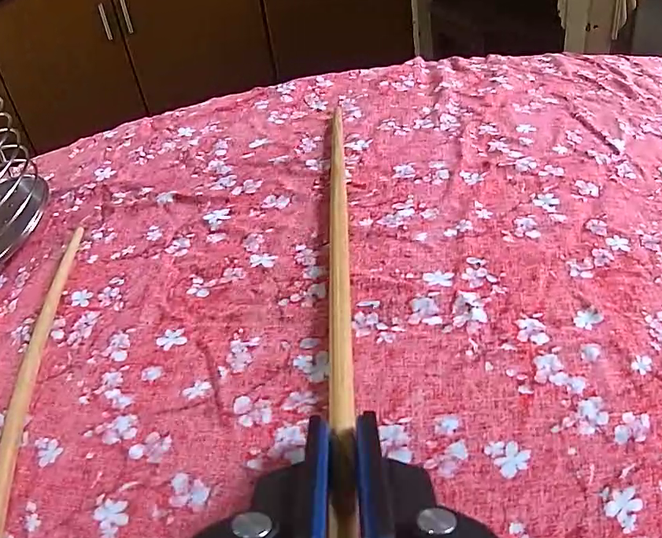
From the camera, how far is the spot at pixel (130, 231)?
From the viewpoint of this photo, the spot at pixel (130, 231) is 201 millimetres away.
the spot at pixel (501, 413) further from lens than the spot at pixel (283, 24)
(Y/N)
N
How far is the spot at pixel (130, 231) away from the spot at pixel (588, 339)?
The spot at pixel (130, 231) and the spot at pixel (588, 339) sit about 185 millimetres from each other.
How far off is the spot at pixel (247, 0) from whoever took this picture?
In camera coordinates, the spot at pixel (247, 0) has a depth of 1085 millimetres.
What is the distance between the camera and the spot at pixel (187, 455)?
Seen from the camera, the spot at pixel (187, 455) lies at a depth of 124 millimetres.
Compute the norm of the vector from the spot at pixel (501, 413) to the spot at pixel (200, 236).
Measured point to point, the spot at pixel (501, 413) and the spot at pixel (200, 236) are 132 millimetres apart.
Checking: how far is the spot at pixel (588, 339) from my camera right now?
The spot at pixel (588, 339) has a depth from the camera of 135 millimetres.
Checking: how far is the spot at pixel (200, 236) from my camera right now?
The scene depth at the spot at pixel (200, 236) is 191 millimetres.
